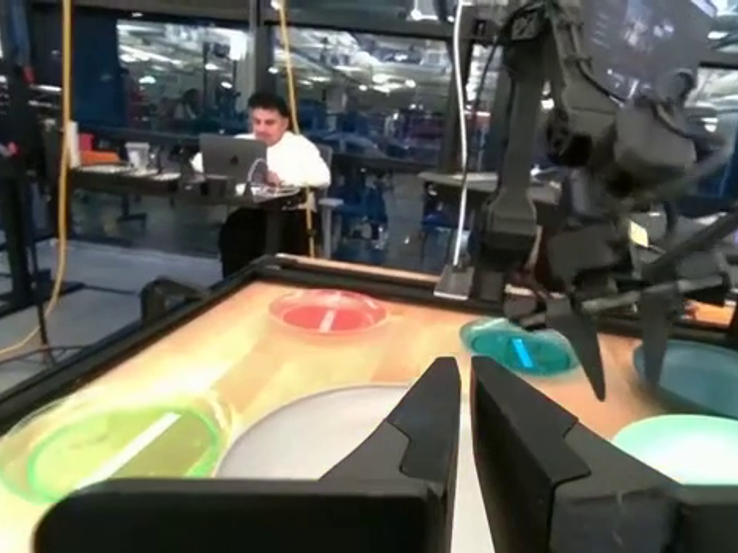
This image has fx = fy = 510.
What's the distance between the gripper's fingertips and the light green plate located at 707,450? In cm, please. 39.2
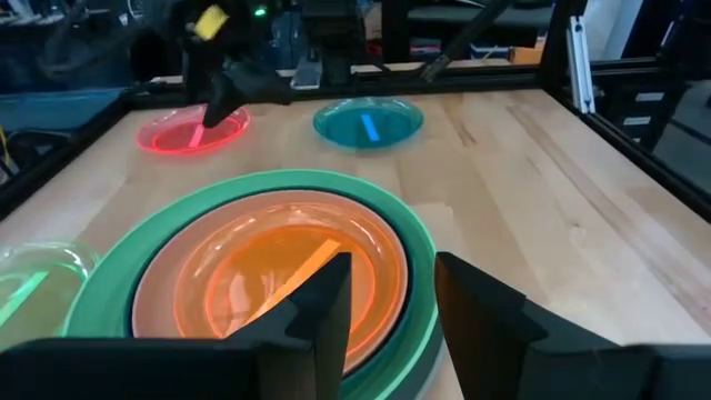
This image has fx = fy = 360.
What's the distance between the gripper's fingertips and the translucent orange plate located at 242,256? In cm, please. 20.5
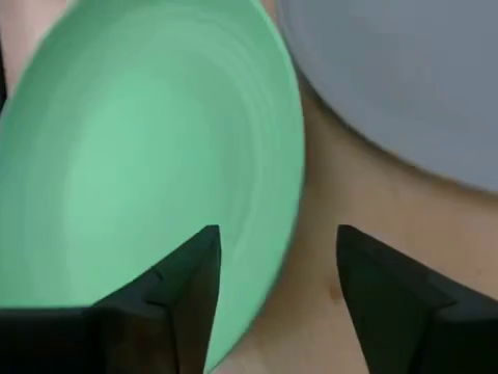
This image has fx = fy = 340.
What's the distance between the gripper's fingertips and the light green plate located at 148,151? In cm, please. 14.4
